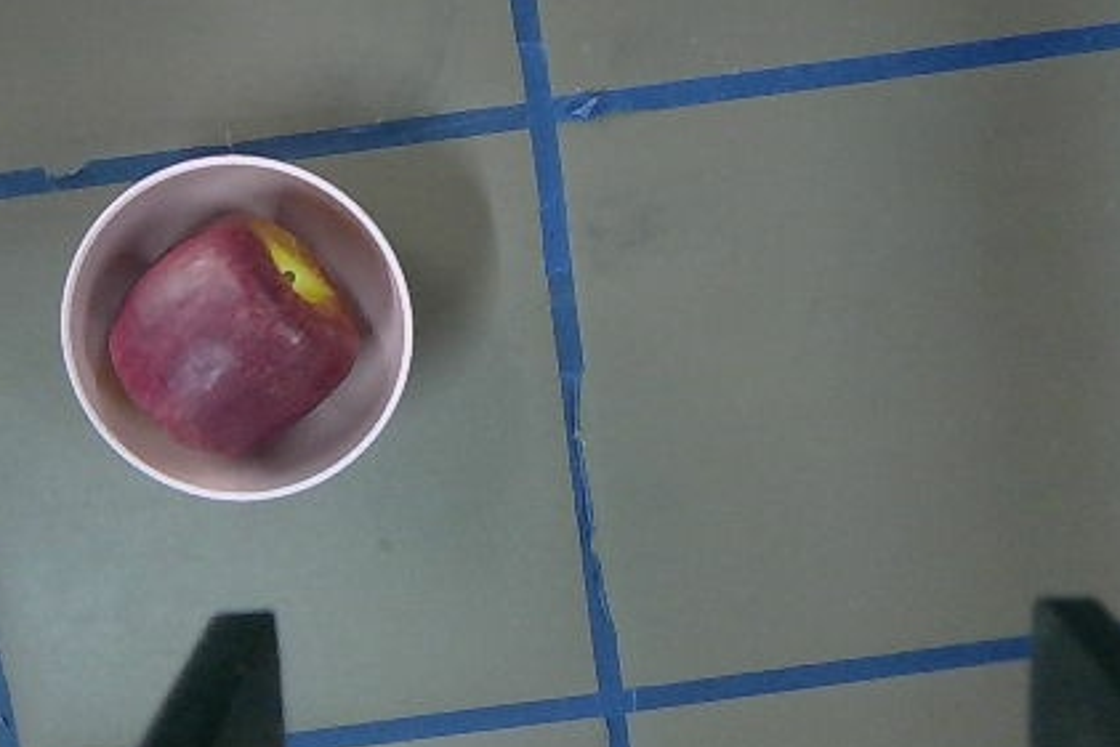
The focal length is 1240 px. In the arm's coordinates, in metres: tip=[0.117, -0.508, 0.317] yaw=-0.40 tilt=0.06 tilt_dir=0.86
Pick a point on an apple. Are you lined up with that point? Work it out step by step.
Apple: at (235, 333)
Spot straight below the gripper: (579, 304)
Gap right in the picture ≈ -0.117 m
Gap up in the picture ≈ 0.003 m
Picture right, in the arm's axes = (cos(yaw), sin(yaw)) = (cos(-0.40), sin(-0.40)) = (0.921, -0.389)
Picture up, in the arm's axes = (-sin(yaw), cos(yaw)) = (0.389, 0.921)
Move = gap right · picture right + gap up · picture up = -0.117 · (0.921, -0.389) + 0.003 · (0.389, 0.921) = (-0.107, 0.048) m
Goal = tip + move = (0.117, -0.508) + (-0.107, 0.048) = (0.010, -0.460) m
Length of the move = √((-0.107)² + 0.048²) = 0.117 m
Lined up (within 0.02 m)? 0.117 ≥ 0.02, so no
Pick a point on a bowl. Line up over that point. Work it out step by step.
Bowl: at (174, 200)
Spot straight below the gripper: (579, 304)
Gap right in the picture ≈ -0.145 m
Gap up in the picture ≈ 0.045 m
Picture right, in the arm's axes = (cos(yaw), sin(yaw)) = (cos(-0.40), sin(-0.40)) = (0.921, -0.389)
Picture up, in the arm's axes = (-sin(yaw), cos(yaw)) = (0.389, 0.921)
Move = gap right · picture right + gap up · picture up = -0.145 · (0.921, -0.389) + 0.045 · (0.389, 0.921) = (-0.116, 0.098) m
Goal = tip + move = (0.117, -0.508) + (-0.116, 0.098) = (0.001, -0.410) m
Length of the move = √((-0.116)² + 0.098²) = 0.152 m
Lined up to begin with (within 0.02 m)? 0.152 ≥ 0.02, so no
